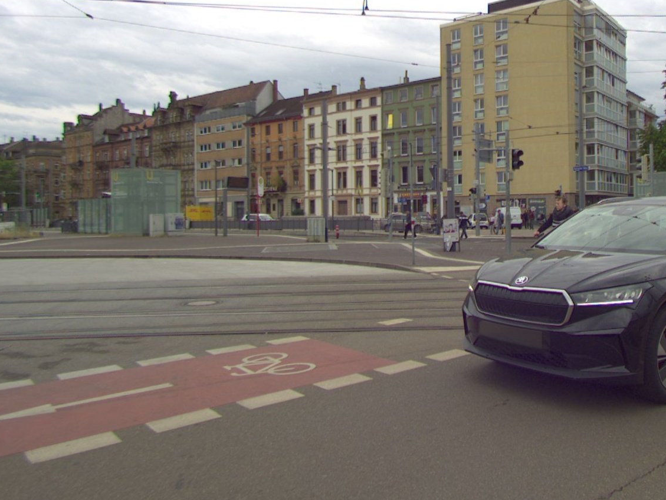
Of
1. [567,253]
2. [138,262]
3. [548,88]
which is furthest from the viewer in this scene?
[548,88]

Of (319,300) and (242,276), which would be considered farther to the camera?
(242,276)

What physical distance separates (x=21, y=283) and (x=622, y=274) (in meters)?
13.0

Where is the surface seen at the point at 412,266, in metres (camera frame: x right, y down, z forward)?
(2.02, 0.41, 14.74)

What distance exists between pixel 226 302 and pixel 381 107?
65747 millimetres

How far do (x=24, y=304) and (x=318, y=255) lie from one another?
1031 centimetres

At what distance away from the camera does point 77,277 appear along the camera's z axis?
14.8 meters

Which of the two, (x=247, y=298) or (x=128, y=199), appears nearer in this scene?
(x=247, y=298)

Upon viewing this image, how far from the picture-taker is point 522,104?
5939cm

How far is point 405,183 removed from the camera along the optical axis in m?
71.0

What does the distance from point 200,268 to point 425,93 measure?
2244 inches

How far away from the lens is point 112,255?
24.5 m

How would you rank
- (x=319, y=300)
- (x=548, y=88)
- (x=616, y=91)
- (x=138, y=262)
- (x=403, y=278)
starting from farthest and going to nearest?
(x=616, y=91) → (x=548, y=88) → (x=138, y=262) → (x=403, y=278) → (x=319, y=300)

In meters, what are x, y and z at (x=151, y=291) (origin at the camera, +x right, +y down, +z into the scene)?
(-3.36, 0.74, 11.68)

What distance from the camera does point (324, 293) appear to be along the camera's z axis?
1101 cm

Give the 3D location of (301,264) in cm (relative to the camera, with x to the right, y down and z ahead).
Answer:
(-83, 39, 1697)

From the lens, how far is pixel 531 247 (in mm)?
5418

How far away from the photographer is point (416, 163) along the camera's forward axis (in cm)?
6982

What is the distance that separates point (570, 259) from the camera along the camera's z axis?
4683 millimetres

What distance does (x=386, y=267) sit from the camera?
50.7ft

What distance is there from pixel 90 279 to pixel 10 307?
3.77m

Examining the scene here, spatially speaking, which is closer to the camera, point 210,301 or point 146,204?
point 210,301

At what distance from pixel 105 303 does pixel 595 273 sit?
328 inches
